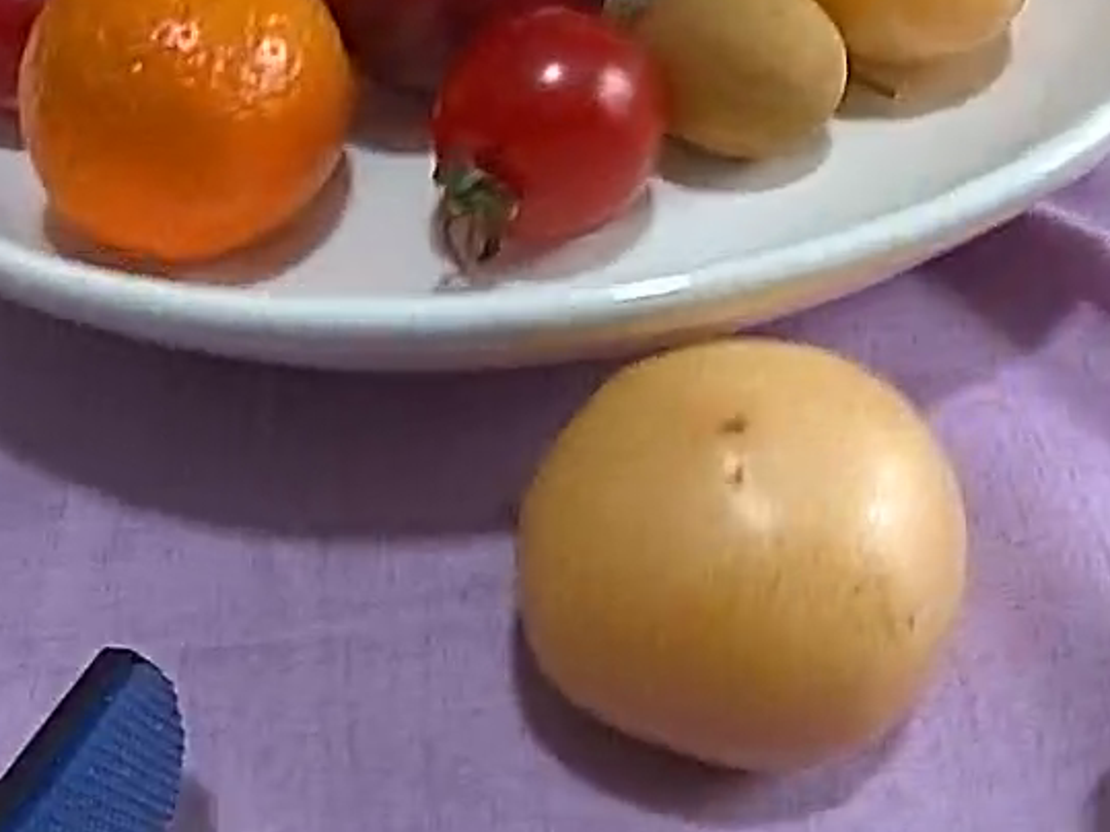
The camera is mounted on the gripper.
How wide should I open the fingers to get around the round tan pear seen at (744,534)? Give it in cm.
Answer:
around 4.4cm
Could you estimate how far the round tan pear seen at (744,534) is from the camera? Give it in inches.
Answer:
around 4.5in
